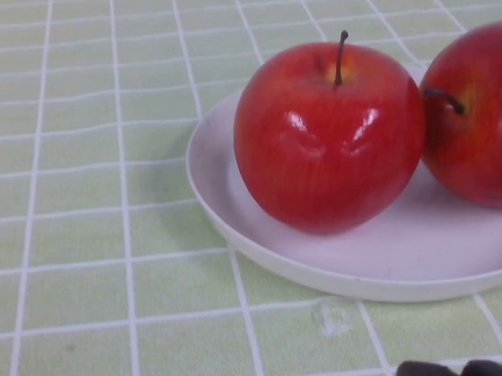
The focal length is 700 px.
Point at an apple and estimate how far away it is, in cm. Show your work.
Location: (329, 120)
Edges: (278, 220), (374, 50)
Size in pixels = sqrt((374 - 278)^2 + (220 - 50)^2) = 195 px
Real size: about 8.2 cm
Depth = focal length * real size / size in pixels = 700 * 8.2 / 195 = 29.4 cm
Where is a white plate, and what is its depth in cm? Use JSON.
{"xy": [435, 245], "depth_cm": 31.2}
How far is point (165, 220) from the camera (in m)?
0.340
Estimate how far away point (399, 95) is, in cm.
28.2
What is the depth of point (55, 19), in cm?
53.1
